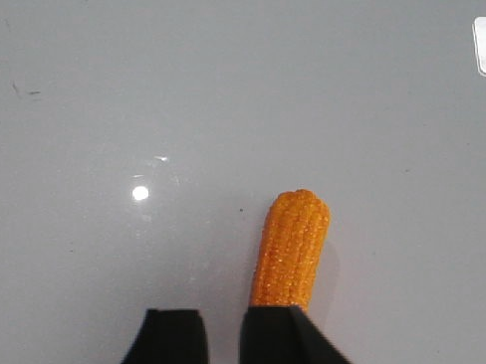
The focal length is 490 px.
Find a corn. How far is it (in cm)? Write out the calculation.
Location: (299, 217)
Opposite edges: (261, 243), (319, 258)
Apparent span = √((319 − 261)² + (258 − 243)²) = 60 px
True span ≈ 4.2 cm
Distance from the camera = focal length × true span ÷ apparent span = 490 × 4.2 ÷ 60 = 34.3 cm
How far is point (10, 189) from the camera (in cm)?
42.2
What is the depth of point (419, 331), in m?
0.35
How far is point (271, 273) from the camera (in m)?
0.34
